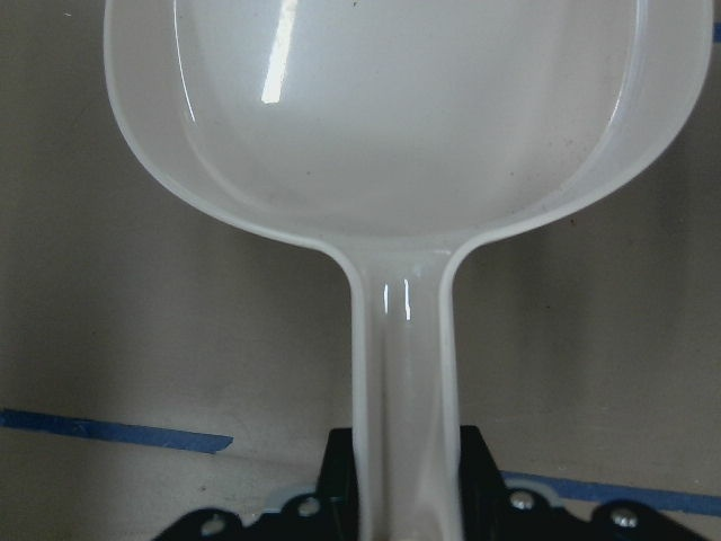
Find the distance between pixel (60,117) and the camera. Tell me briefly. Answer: Around 11.2 inches.
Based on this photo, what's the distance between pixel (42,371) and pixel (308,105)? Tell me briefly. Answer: I'd say 8.1 inches.
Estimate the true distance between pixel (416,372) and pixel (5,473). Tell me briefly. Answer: Around 10.3 inches, point to point.
